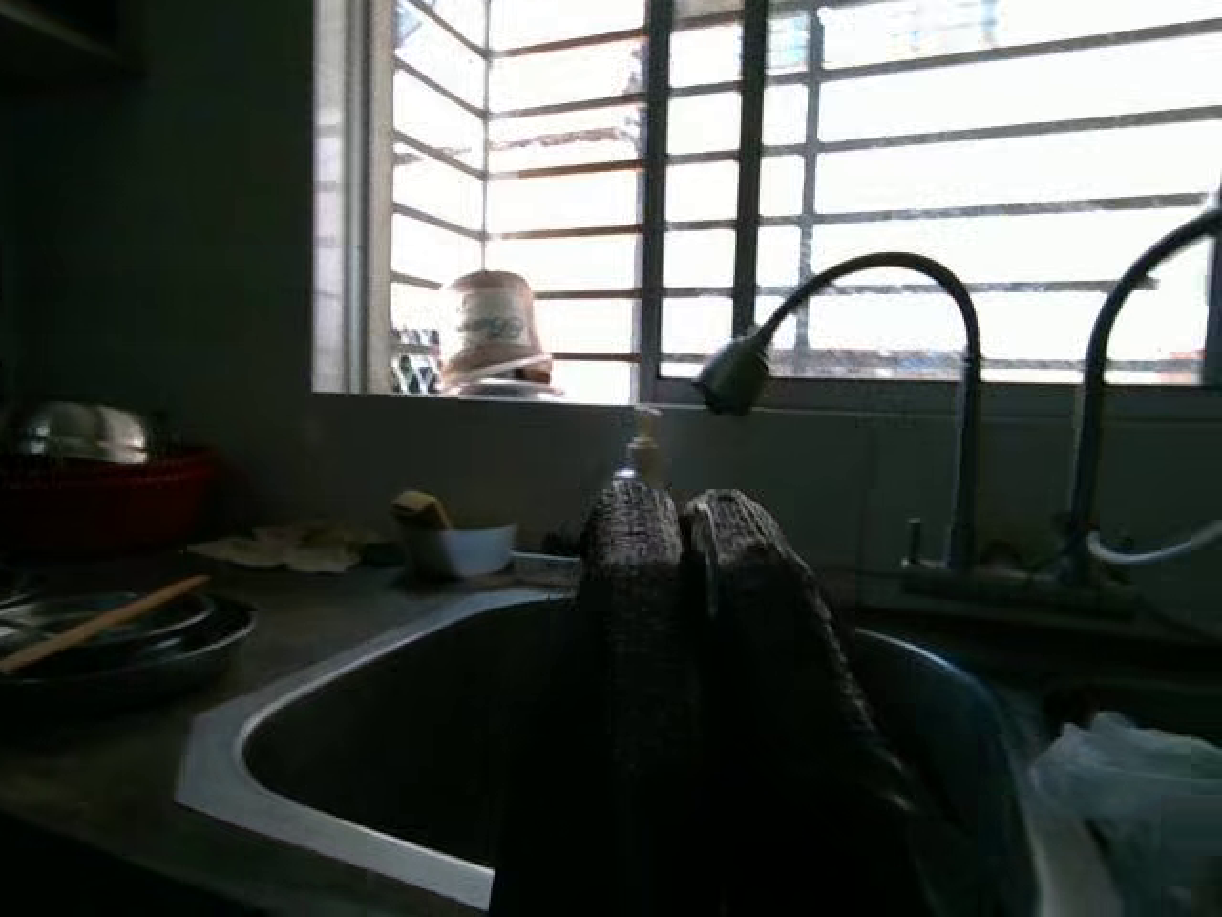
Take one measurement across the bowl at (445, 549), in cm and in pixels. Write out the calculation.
True size ~ 10.8 cm
Edges: (407, 549), (510, 551)
Apparent size = sqrt((510 - 407)**2 + (551 - 549)**2) = 103 px
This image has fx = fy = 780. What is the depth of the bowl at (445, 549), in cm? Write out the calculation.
Depth = focal length * true size / apparent size = 780 * 10.8 / 103 = 81.8 cm
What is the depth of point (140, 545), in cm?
89.3
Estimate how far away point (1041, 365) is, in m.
0.771
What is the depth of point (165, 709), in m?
0.471
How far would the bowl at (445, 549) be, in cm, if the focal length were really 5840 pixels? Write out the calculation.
Depth = focal length * true size / apparent size = 5840 * 10.8 / 103 = 612.3 cm
